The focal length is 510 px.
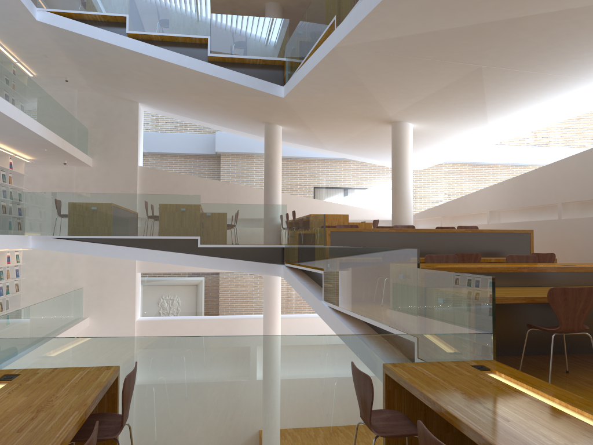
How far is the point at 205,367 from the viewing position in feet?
10.6

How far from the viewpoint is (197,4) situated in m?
9.64

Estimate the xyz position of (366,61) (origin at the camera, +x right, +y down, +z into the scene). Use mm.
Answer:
(977, -2232, 7134)

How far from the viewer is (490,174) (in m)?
10.6

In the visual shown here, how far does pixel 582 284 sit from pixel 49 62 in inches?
443

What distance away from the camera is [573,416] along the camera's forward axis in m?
2.27

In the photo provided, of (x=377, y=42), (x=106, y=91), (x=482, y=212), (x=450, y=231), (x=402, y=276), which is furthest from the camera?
(x=106, y=91)

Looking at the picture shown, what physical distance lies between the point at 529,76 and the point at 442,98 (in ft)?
5.41

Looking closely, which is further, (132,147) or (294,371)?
(132,147)

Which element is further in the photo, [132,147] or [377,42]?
[132,147]

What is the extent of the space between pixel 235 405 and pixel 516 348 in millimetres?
2664

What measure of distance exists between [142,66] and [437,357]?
8.90 m

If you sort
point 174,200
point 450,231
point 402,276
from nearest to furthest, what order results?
point 402,276, point 450,231, point 174,200

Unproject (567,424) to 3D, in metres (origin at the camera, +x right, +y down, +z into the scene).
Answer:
(1.15, 0.85, 2.17)

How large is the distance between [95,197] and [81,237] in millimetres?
764

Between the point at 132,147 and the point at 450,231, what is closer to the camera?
the point at 450,231

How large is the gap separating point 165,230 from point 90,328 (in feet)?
17.9

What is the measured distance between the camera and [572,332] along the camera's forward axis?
3.67 metres

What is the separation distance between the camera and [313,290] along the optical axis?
7849mm

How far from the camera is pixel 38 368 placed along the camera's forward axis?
3073 mm

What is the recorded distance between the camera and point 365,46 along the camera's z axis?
6.57 meters

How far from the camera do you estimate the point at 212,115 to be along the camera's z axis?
13009mm

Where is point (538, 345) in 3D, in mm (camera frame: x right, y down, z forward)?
(2152, 1090, 4571)
